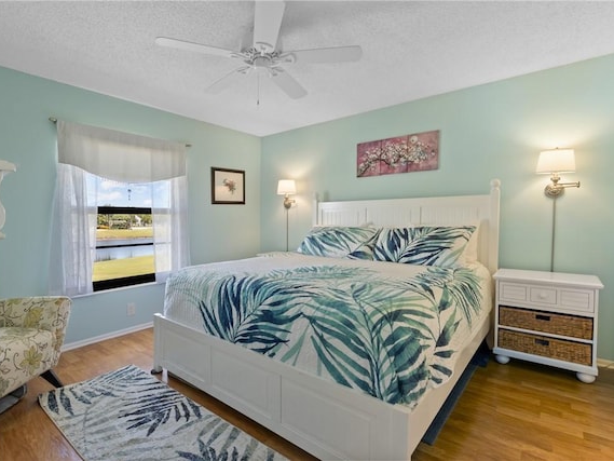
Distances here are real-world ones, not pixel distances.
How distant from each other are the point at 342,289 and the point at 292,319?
312 millimetres

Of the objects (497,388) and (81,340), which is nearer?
(497,388)

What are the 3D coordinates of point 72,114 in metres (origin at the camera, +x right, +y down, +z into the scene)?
(-2.20, -1.08, 2.93)

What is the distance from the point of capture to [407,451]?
52.2 inches

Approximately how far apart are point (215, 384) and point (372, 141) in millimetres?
2984

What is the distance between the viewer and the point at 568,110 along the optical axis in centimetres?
270

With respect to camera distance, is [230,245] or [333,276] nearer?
[333,276]

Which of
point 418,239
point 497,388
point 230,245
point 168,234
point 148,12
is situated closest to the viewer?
point 148,12

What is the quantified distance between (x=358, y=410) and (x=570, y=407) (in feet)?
5.22

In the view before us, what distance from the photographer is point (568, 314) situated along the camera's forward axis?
2384 mm

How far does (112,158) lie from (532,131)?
3.94m

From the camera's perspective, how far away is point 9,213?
2.54m

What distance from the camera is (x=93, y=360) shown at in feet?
8.77

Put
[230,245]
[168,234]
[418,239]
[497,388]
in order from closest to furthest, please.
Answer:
[497,388]
[418,239]
[168,234]
[230,245]

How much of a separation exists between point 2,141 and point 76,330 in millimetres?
1753

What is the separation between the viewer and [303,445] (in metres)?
1.60

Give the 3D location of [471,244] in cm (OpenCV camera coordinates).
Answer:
(139, 12, 275)

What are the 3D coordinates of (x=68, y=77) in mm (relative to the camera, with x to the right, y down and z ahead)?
(-2102, -1349, 2747)

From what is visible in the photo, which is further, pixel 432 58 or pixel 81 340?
pixel 81 340

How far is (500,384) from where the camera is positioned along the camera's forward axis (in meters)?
2.34

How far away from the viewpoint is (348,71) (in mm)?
2753

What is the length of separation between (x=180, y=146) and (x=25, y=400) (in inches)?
107

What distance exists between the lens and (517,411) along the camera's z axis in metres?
2.01
